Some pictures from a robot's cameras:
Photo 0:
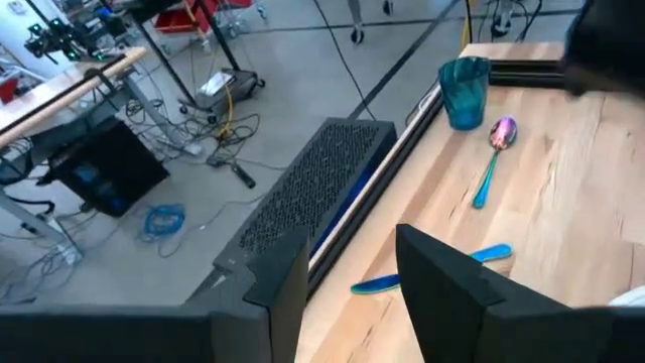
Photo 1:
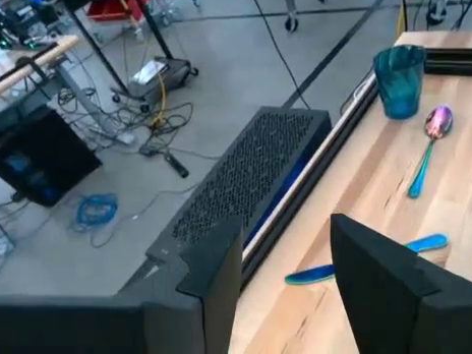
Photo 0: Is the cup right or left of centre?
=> right
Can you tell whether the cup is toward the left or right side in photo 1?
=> right
